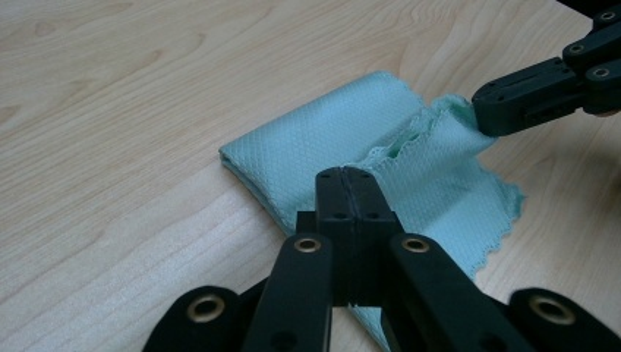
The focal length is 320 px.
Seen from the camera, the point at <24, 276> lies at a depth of 12.9 cm.
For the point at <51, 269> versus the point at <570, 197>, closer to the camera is the point at <51, 269>.
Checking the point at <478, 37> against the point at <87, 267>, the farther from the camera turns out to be the point at <478, 37>.
